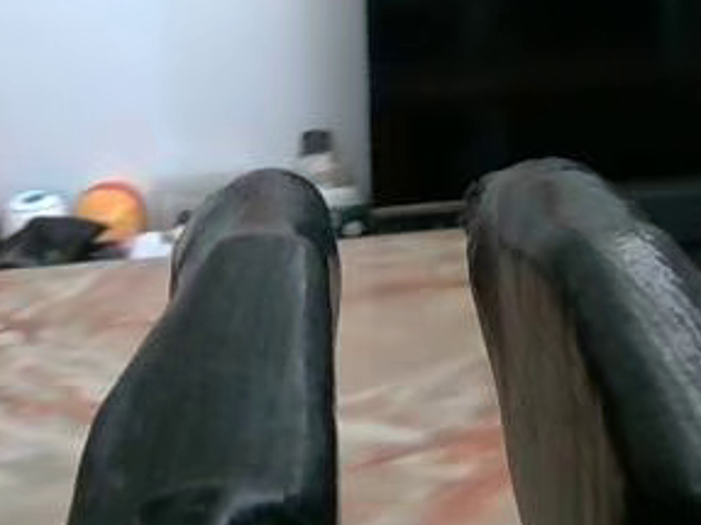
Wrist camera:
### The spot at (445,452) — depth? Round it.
It's 50 centimetres away.

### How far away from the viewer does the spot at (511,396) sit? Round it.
I'd estimate 9 centimetres.

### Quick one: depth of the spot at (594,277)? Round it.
Depth: 7 centimetres.

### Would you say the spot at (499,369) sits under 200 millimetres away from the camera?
yes

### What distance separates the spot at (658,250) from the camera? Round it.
Roughly 8 centimetres.

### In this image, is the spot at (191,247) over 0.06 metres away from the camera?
yes

